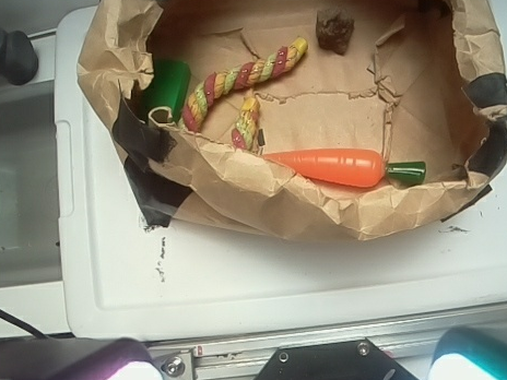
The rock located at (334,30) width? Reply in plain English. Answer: That'd be about 3.0 cm.
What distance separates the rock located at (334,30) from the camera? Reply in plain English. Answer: I'd estimate 29.0 cm.
